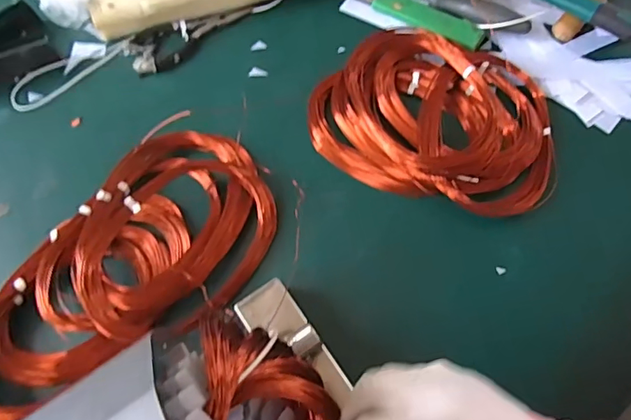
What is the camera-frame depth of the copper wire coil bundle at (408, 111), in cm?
43.9
